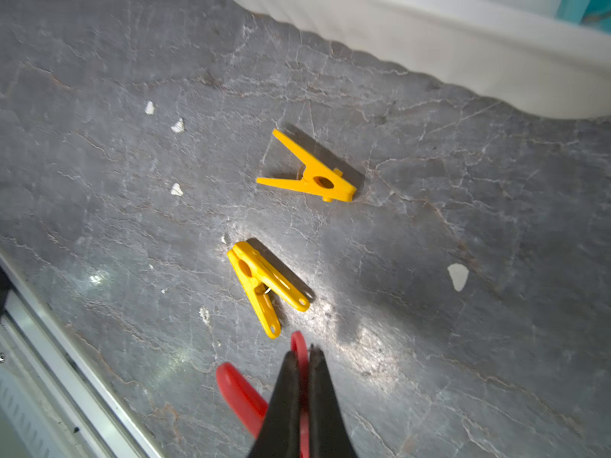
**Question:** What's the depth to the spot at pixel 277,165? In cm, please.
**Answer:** 15.3 cm

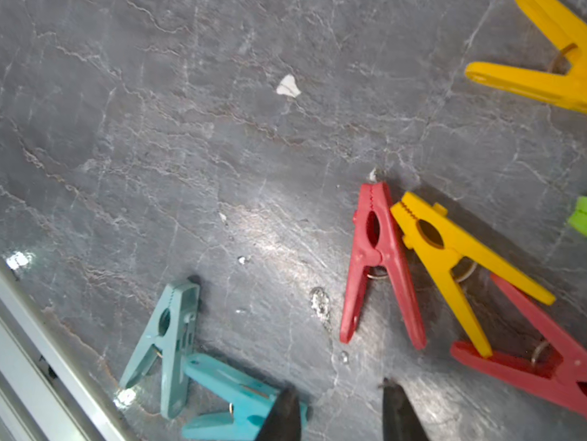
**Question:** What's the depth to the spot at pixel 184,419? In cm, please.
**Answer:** 17.8 cm

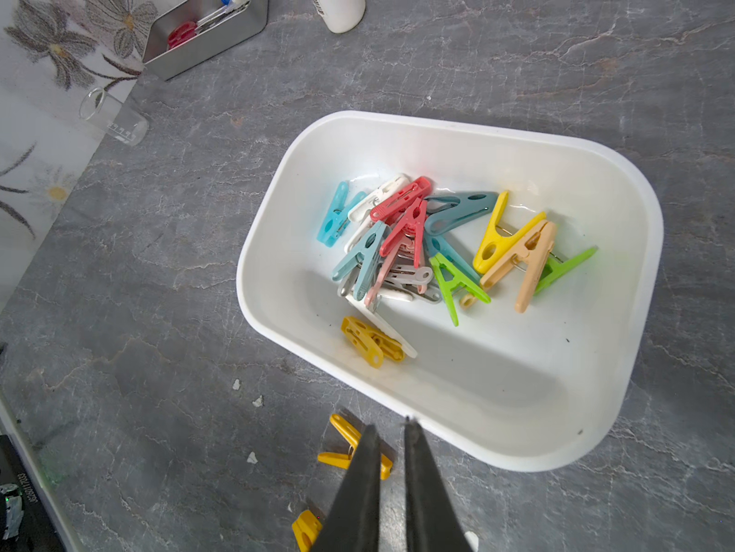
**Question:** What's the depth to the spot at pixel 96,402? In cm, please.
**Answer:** 37.3 cm

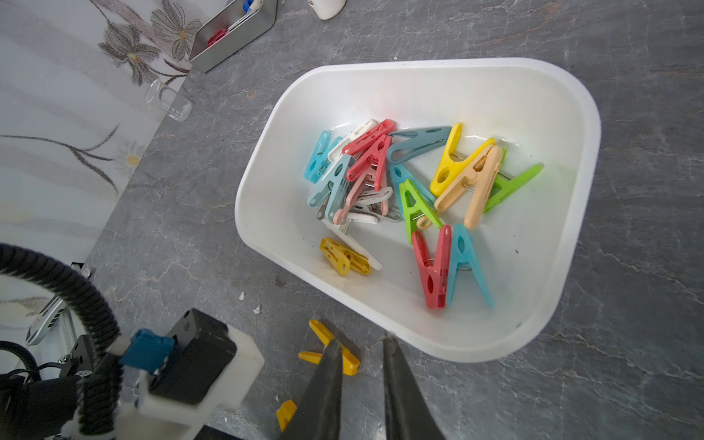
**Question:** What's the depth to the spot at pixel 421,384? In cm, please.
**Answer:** 17.8 cm

